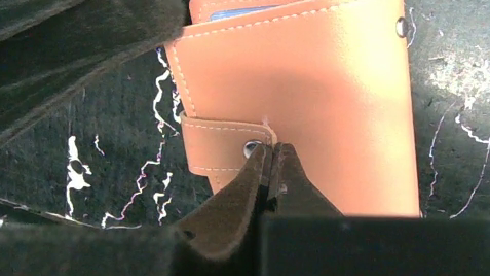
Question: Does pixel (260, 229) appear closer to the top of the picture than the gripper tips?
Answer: No.

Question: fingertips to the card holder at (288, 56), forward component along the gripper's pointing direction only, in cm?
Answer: 1.9 cm ahead.

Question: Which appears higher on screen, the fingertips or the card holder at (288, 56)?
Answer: The card holder at (288, 56) is higher in the photo.

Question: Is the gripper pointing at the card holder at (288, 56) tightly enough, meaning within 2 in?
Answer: yes

